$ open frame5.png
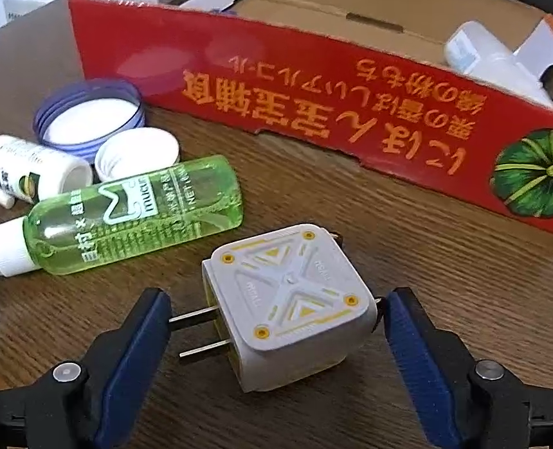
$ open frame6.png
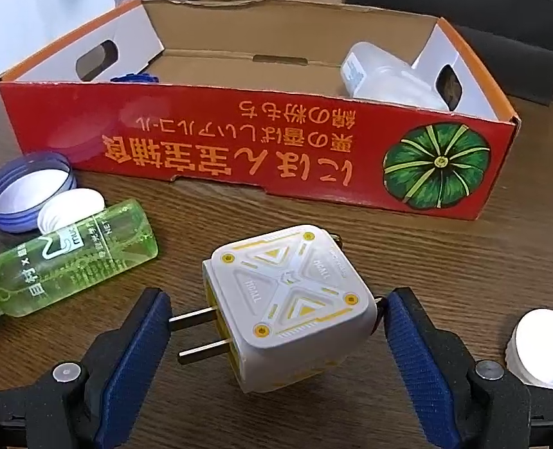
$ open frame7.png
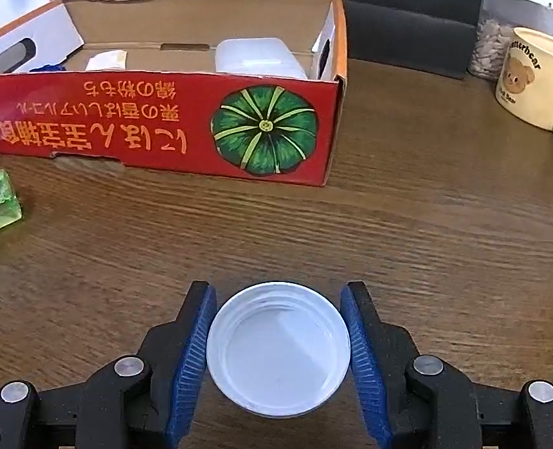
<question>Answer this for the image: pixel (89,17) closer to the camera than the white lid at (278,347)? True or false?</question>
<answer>false</answer>
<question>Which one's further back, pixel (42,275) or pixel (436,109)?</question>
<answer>pixel (436,109)</answer>
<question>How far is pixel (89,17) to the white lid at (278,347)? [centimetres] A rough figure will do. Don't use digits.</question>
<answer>forty-four centimetres</answer>
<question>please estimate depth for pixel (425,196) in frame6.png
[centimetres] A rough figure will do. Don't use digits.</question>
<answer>twenty-one centimetres</answer>
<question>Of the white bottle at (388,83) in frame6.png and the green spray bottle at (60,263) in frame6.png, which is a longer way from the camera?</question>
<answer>the white bottle</answer>
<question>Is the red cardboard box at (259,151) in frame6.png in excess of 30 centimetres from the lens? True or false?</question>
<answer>false</answer>
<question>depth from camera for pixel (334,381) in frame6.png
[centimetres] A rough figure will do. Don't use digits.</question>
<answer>fifteen centimetres</answer>
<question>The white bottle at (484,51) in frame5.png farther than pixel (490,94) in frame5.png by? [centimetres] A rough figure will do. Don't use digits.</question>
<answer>seven centimetres</answer>
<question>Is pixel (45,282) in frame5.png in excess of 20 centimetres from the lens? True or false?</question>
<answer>false</answer>
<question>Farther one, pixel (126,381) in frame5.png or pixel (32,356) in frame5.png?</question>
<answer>pixel (32,356) in frame5.png</answer>
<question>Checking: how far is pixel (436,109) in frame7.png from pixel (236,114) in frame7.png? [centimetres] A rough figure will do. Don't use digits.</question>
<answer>twenty-one centimetres</answer>
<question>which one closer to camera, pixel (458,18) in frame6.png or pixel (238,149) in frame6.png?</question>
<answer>pixel (238,149) in frame6.png</answer>
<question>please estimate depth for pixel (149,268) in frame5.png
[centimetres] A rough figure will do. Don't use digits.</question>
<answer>sixteen centimetres</answer>
